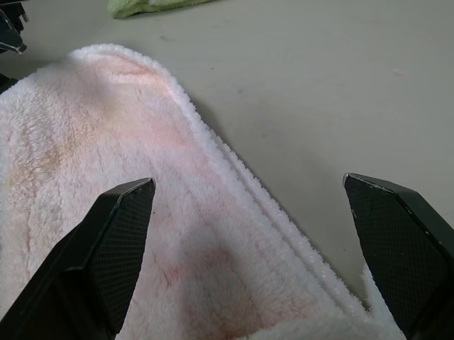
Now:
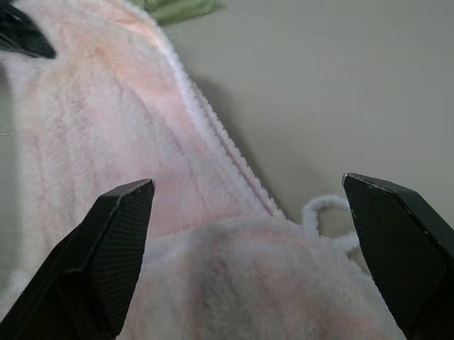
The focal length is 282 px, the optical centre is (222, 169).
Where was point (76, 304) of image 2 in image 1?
on the gripper
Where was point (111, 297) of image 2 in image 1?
on the gripper
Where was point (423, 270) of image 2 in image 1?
on the gripper
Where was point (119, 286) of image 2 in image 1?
on the gripper
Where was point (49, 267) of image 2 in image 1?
on the gripper
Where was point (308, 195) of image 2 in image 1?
hidden
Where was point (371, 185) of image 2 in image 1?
on the gripper
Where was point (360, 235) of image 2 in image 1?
on the gripper
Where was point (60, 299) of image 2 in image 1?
on the gripper
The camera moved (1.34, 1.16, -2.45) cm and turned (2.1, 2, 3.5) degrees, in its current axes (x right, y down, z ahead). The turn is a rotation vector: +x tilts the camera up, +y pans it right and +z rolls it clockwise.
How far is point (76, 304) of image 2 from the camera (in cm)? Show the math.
In image 1: it moves with the camera, so can't triangulate
Depth by eye ~ 5.9 cm
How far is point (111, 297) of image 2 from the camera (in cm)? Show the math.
In image 1: it moves with the camera, so can't triangulate
Depth by eye ~ 6.6 cm
